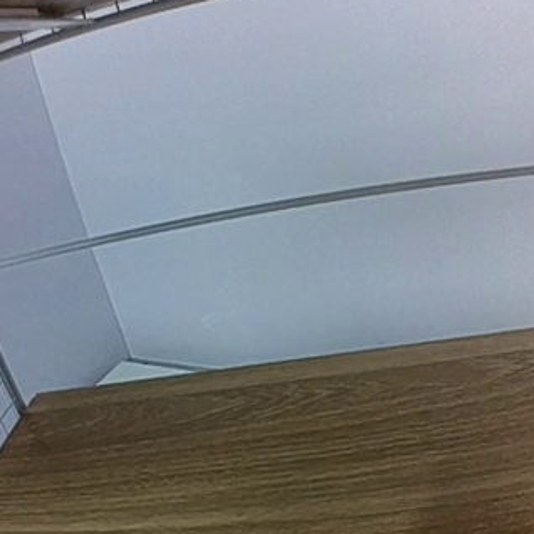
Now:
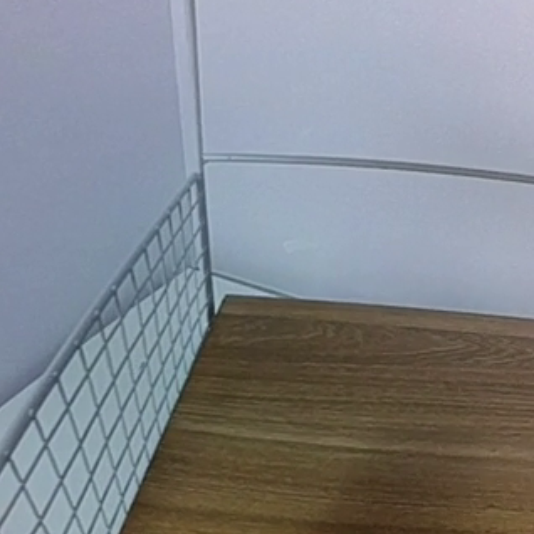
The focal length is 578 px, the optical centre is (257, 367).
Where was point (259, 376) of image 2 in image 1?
[36, 470]
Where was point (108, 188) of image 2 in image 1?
[23, 298]
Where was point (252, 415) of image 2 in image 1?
[19, 510]
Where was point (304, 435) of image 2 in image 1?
[57, 524]
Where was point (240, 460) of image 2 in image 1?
out of view
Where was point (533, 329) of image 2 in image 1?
[330, 366]
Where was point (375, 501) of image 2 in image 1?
out of view
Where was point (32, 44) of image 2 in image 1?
out of view
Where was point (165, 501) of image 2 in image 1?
out of view
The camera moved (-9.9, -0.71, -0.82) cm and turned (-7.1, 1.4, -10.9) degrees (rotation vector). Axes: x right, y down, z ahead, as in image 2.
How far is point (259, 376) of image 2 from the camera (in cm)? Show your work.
In image 1: (36, 470)
Lens distortion: too large to triangulate
Depth by eye ≈ 22.8 cm
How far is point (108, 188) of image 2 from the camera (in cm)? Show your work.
In image 1: (23, 298)
Lens distortion: too large to triangulate
Depth by eye ≈ 66.3 cm
